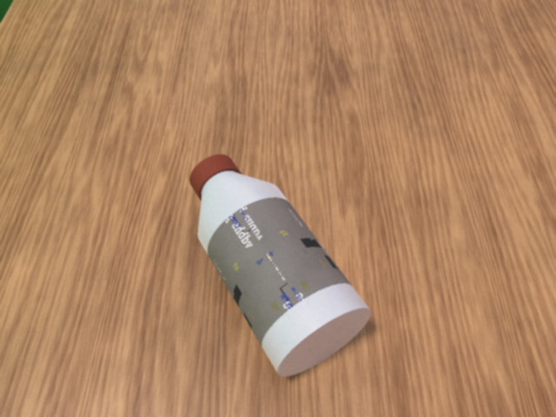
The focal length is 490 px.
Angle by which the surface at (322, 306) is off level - 2 deg
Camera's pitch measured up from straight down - 36 deg
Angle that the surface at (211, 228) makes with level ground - 53 deg
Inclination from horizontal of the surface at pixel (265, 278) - 29 deg
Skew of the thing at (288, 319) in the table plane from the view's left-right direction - 59 deg
